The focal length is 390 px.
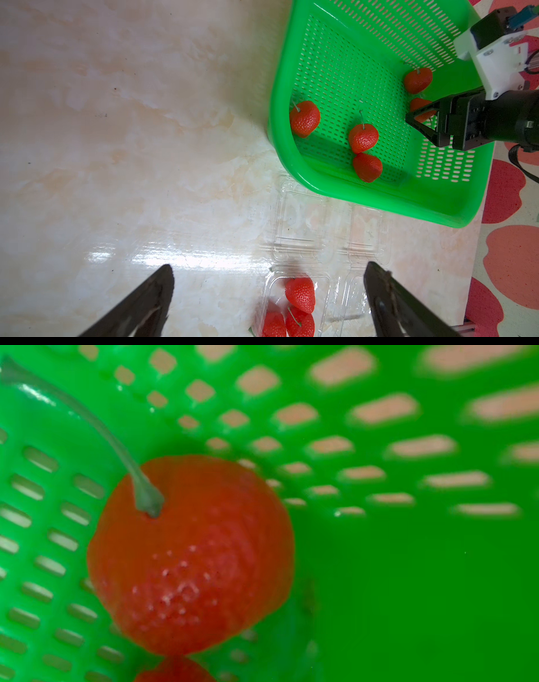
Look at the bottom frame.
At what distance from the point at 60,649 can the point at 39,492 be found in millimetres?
45

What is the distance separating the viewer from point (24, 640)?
9.9 centimetres

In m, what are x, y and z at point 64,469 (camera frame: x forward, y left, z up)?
(0.098, 0.055, 0.012)

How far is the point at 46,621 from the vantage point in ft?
0.334

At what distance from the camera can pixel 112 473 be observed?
105 mm

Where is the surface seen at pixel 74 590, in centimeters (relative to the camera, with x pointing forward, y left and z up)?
(10.5, 5.7, -2.0)

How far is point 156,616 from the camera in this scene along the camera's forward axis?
0.298 ft

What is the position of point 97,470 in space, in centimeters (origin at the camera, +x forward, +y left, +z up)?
(10.3, 4.7, 1.2)

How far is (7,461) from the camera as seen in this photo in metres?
0.091

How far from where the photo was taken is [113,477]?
105 millimetres

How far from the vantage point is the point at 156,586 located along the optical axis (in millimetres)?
89

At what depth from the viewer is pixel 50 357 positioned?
0.298 feet

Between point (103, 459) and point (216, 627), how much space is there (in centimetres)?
5.2

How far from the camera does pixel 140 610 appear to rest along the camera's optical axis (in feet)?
0.295
